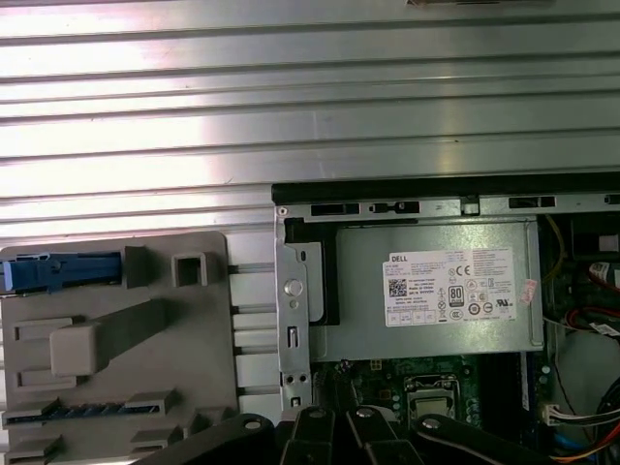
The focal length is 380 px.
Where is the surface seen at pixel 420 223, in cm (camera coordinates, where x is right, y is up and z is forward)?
(6.4, 0.8, 22.0)

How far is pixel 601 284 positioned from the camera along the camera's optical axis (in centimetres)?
31.2

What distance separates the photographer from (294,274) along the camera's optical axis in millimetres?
207

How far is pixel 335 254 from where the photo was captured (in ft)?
0.69

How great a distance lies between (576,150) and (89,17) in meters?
0.51

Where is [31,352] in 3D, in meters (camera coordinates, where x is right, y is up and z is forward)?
(-0.267, -0.110, 0.362)

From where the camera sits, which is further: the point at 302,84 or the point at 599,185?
the point at 302,84

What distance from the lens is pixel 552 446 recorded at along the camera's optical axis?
0.34 metres

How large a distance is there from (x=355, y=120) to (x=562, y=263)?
233mm

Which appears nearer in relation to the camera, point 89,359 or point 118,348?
point 89,359

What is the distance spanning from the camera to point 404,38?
0.39 metres

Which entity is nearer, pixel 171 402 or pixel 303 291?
pixel 303 291

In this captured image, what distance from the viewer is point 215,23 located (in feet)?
1.25

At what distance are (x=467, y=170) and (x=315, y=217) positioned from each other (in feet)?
0.78

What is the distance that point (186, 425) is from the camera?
342 mm

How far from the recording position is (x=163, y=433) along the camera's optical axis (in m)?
0.35

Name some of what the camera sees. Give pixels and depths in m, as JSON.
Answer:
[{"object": "disk", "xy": [58, 272], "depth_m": 0.247}]

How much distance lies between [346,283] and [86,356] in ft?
0.53
